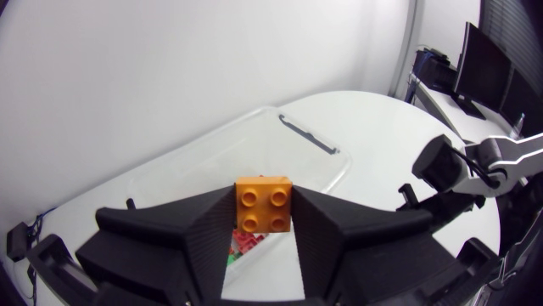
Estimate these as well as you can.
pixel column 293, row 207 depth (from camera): 9.1 centimeters
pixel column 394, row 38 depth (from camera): 93.1 centimeters
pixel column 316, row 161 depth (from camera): 30.6 centimeters
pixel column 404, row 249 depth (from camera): 3.7 centimeters
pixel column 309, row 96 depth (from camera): 72.6 centimeters
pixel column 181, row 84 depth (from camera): 44.1 centimeters
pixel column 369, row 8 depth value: 65.4 centimeters
